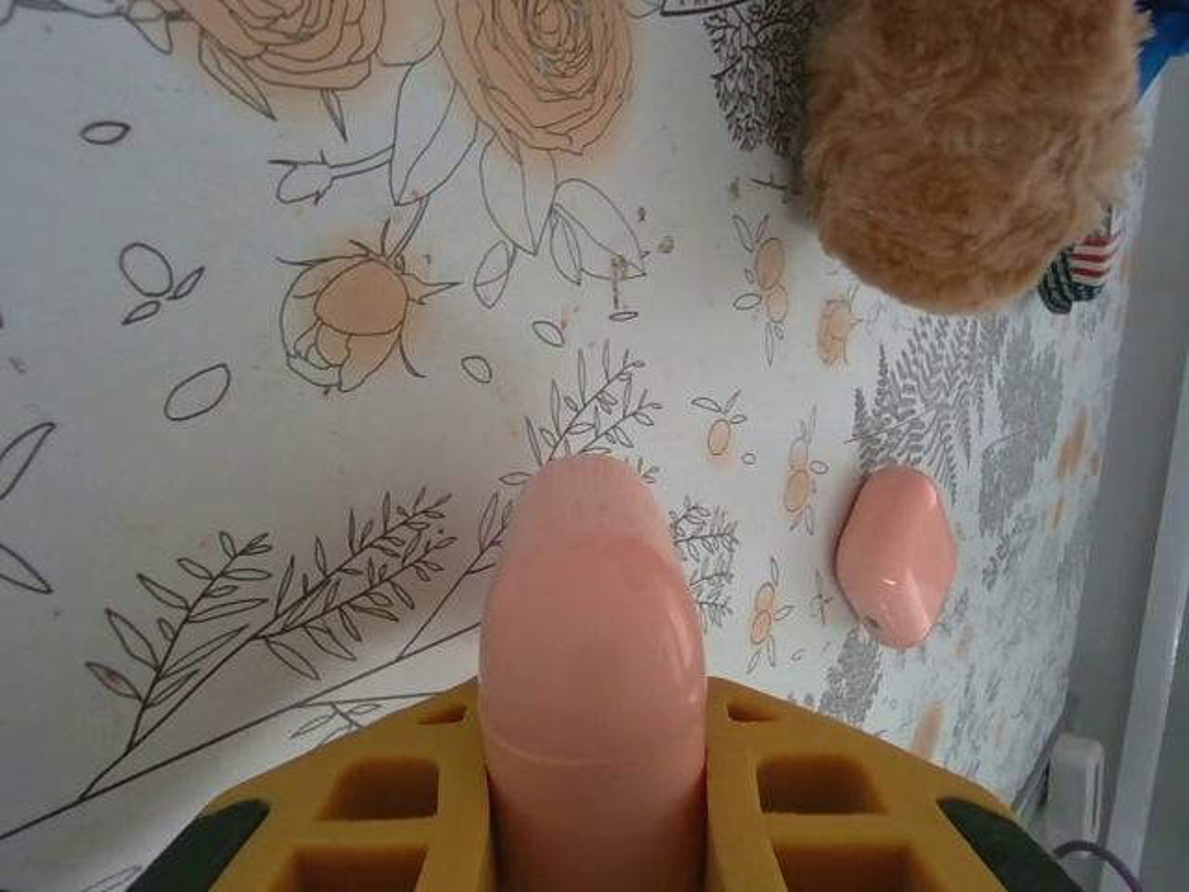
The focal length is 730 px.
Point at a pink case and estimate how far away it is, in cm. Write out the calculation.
Position in the image: (898, 556)
Edge pixels: (868, 630), (929, 478)
Size in pixels = sqrt((929 - 868)**2 + (630 - 478)**2) = 164 px
Real size ~ 5.0 cm
Depth = focal length * real size / size in pixels = 730 * 5.0 / 164 = 22.3 cm
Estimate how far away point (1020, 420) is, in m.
0.36
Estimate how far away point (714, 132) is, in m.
0.15
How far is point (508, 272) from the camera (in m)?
0.11
